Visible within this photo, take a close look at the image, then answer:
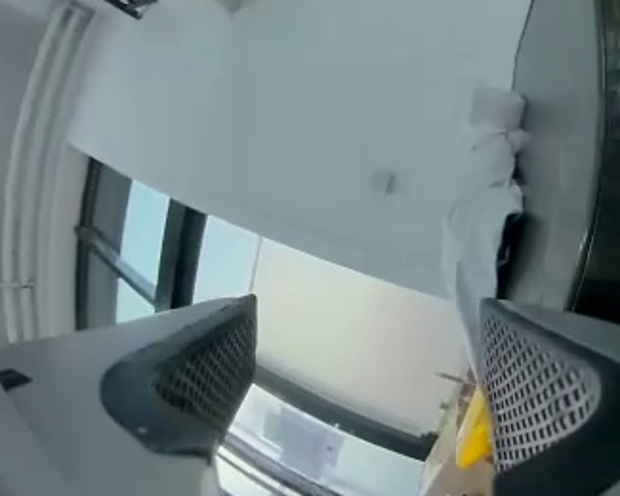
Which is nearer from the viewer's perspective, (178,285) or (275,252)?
(275,252)

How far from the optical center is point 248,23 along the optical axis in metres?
1.33

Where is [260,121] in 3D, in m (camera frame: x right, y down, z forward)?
(-0.261, -0.608, 1.337)

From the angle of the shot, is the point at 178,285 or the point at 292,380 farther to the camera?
the point at 178,285

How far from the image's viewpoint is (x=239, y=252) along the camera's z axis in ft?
6.25

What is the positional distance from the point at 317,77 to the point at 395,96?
15.58 inches

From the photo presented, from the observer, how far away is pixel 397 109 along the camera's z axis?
1.02m

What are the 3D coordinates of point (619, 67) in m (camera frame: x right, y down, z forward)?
(0.196, -0.102, 0.095)

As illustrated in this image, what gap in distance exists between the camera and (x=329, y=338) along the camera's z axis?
1.66 m

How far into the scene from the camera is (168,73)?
168.1cm

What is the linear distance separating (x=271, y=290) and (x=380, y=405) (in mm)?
892

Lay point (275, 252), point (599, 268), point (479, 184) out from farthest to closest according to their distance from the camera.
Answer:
1. point (275, 252)
2. point (479, 184)
3. point (599, 268)

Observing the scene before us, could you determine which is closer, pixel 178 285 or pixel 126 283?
pixel 178 285

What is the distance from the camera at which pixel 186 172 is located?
1.62 m

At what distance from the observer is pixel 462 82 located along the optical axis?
0.88 meters

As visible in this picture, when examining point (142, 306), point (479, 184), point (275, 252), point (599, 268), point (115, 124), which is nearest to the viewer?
point (599, 268)

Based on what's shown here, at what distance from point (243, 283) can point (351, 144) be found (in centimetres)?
118.4

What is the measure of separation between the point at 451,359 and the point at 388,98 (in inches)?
50.54

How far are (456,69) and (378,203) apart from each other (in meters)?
0.63

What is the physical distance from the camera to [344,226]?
119.1cm

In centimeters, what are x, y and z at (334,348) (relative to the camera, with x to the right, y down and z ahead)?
(12.7, 56.1, 165.1)

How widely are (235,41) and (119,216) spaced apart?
6.890ft

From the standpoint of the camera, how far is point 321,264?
5.335 feet
